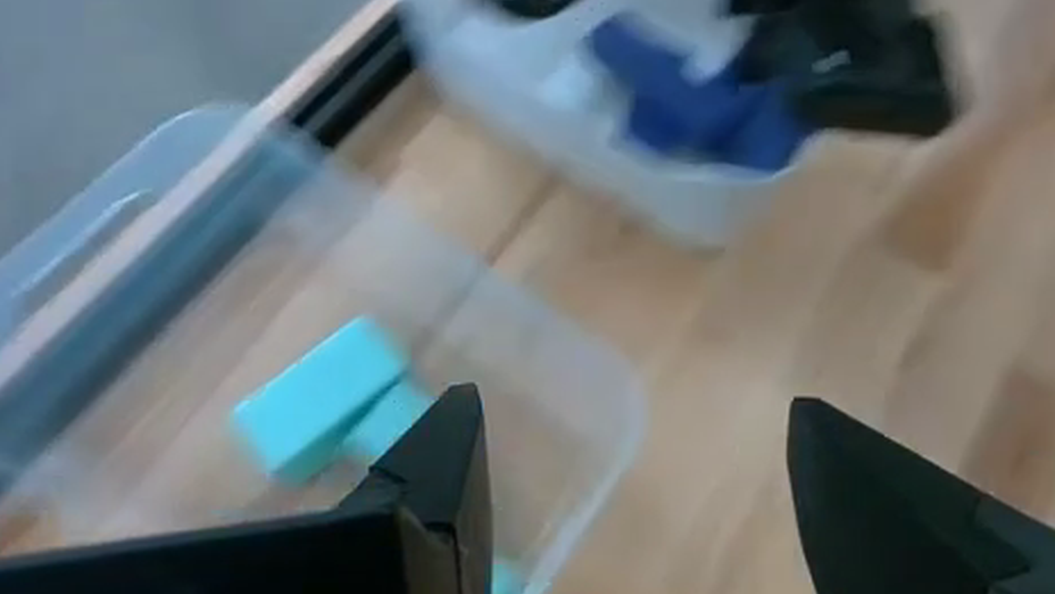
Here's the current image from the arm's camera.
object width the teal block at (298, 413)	3.2 centimetres
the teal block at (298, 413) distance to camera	26.5 centimetres
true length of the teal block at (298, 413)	6.2 centimetres
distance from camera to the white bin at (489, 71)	30.9 centimetres
